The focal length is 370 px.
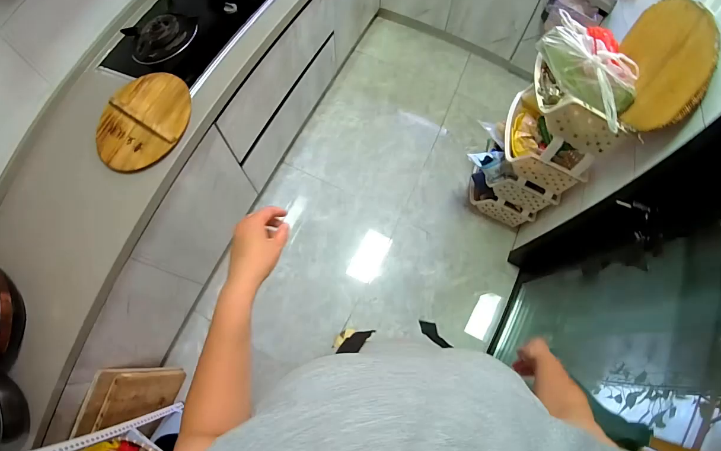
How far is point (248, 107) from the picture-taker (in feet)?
3.443

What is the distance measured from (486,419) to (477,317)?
351.4cm

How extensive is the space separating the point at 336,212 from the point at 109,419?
1214mm

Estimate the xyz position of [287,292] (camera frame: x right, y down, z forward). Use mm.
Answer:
(-292, 271, 1443)

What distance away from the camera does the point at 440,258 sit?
1530mm

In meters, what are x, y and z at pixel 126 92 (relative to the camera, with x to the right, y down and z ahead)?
(-0.633, -0.375, 0.806)

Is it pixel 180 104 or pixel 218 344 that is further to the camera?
pixel 180 104

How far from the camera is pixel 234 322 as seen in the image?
0.416 metres

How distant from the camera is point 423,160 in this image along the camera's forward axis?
1671 mm

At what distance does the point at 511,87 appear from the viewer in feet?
5.926

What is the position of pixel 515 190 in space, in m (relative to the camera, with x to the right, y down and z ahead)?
(0.597, -0.127, 1.295)

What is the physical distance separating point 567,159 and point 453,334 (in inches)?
34.19

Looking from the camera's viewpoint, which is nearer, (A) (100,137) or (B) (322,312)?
(A) (100,137)

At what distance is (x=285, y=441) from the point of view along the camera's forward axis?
0.762 feet

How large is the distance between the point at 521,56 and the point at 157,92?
5.641 ft

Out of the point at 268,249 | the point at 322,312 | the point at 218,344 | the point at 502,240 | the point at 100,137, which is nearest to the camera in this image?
the point at 218,344

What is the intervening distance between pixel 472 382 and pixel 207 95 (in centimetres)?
89.0

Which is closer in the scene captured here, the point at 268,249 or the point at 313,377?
the point at 313,377

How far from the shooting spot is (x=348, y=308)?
145.8 cm

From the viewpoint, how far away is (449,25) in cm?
169.9

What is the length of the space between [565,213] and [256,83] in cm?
119.0

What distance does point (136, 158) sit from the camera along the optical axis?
0.771 meters

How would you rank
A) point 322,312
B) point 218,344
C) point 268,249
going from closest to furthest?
point 218,344 < point 268,249 < point 322,312
